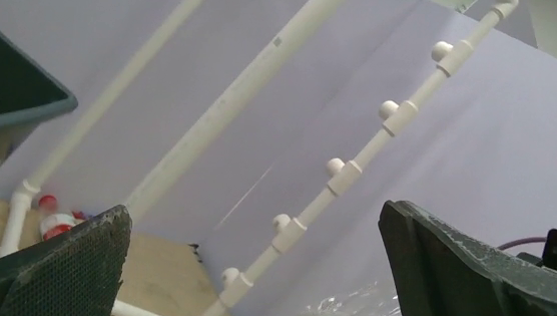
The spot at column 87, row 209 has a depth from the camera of 94.9 cm.
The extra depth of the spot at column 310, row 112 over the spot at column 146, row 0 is 39.7 cm.
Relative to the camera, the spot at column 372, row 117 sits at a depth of 107.3 cm.
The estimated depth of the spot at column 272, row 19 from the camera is 89.0 cm.
